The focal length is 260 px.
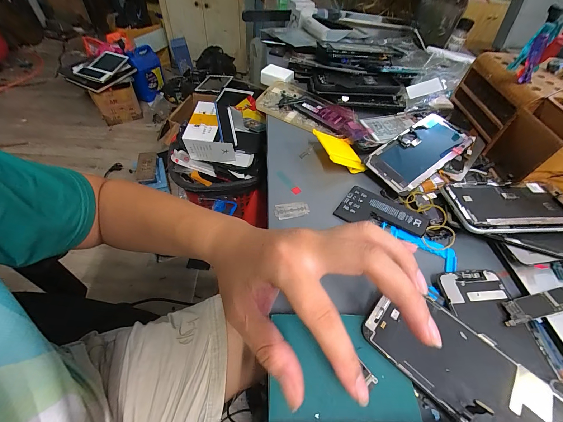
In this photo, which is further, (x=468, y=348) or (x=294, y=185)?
(x=294, y=185)

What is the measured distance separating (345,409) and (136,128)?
5.682 feet

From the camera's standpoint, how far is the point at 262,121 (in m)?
0.95

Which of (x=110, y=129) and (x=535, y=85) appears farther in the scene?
(x=110, y=129)

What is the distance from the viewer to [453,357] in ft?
0.67

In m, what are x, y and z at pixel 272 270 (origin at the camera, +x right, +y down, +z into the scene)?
(-0.006, 0.040, 0.172)

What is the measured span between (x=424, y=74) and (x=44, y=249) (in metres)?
0.62

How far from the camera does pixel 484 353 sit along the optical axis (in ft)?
0.69

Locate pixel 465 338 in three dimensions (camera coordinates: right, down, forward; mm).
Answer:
(155, 108, 215)

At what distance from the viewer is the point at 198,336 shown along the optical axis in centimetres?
39.7

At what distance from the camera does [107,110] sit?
56.98 inches

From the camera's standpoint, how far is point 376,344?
205mm

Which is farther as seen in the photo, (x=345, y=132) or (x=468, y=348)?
(x=345, y=132)

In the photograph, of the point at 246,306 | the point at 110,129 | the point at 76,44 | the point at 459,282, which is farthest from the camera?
the point at 76,44

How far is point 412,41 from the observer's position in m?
0.64

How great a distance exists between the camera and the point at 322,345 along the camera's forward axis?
157 millimetres

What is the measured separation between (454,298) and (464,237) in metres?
0.09

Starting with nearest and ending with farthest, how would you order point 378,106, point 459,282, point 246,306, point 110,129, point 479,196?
point 246,306 < point 459,282 < point 479,196 < point 378,106 < point 110,129

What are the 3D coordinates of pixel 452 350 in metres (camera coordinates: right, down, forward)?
(0.139, 0.113, 0.208)

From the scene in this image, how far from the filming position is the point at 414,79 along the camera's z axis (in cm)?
46.7

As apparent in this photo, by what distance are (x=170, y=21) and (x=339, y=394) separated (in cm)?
245.0

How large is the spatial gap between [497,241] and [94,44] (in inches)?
87.70

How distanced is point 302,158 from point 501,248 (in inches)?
10.03
